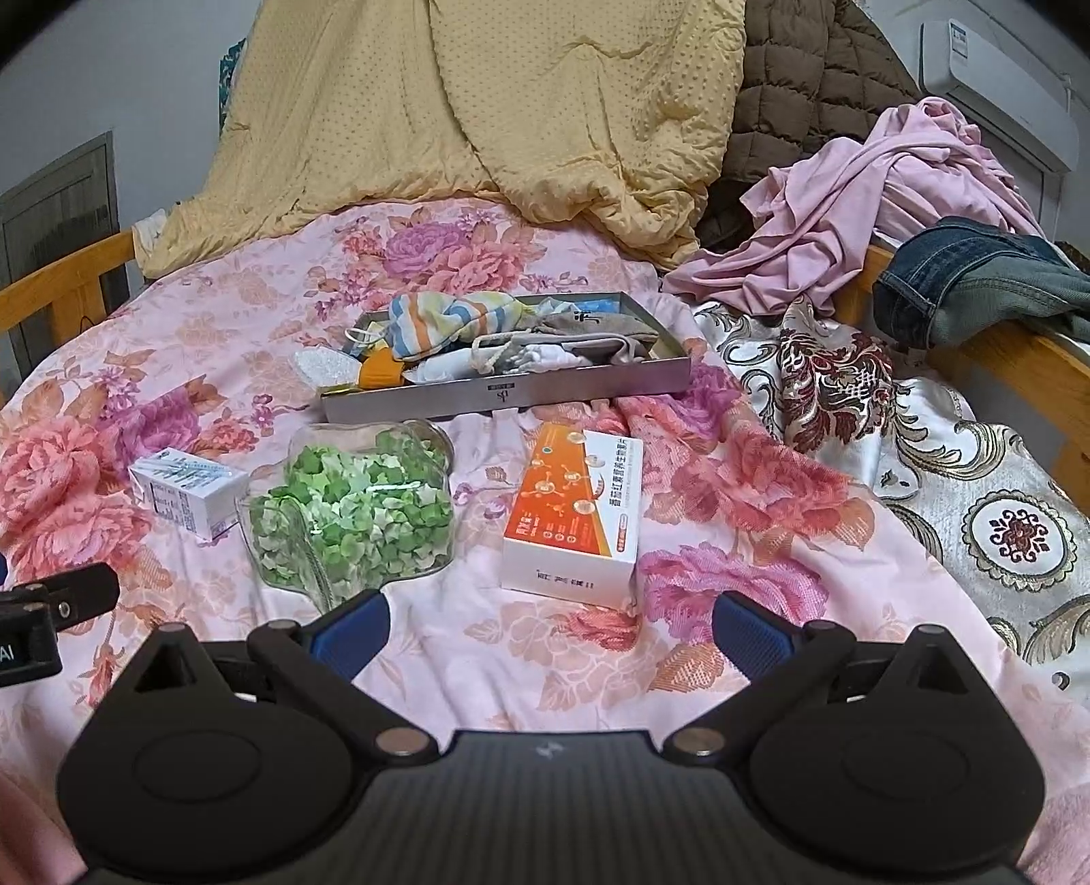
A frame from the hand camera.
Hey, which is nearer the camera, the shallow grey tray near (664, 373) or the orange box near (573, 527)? the orange box
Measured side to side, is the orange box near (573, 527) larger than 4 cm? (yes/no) Yes.
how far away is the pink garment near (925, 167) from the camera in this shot Approximately 42.4 cm.
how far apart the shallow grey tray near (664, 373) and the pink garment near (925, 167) I'd say 47.9 cm.
